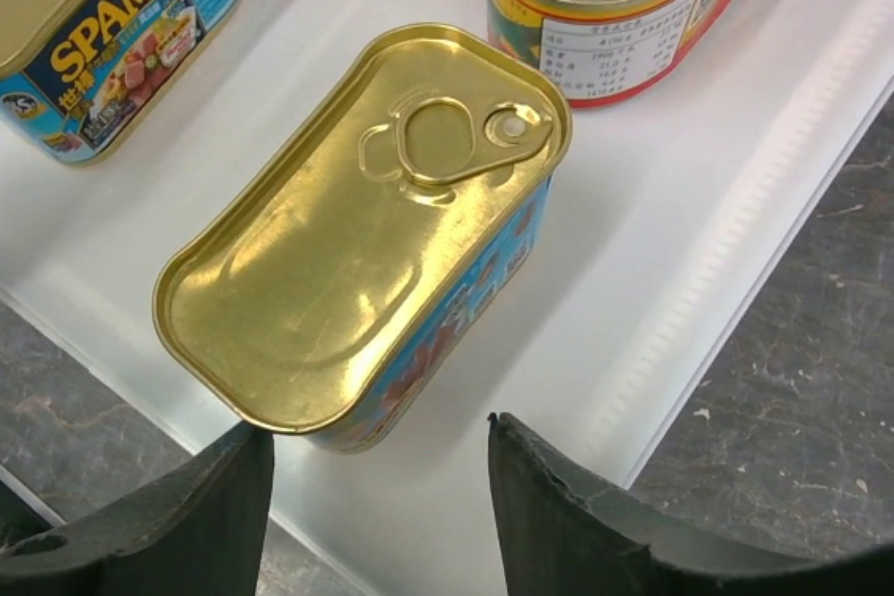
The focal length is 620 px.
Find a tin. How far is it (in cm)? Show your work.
Pixel: (325, 297)
Edges: (230, 407), (509, 57)
Size in the image = sqrt((509 - 230)^2 + (407 - 57)^2) = 448 px
Actual size: about 9.9 cm
Depth = focal length * actual size / size in the image = 620 * 9.9 / 448 = 13.7 cm
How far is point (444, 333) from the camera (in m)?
0.15
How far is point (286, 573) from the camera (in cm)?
47.1
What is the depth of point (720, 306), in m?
0.16
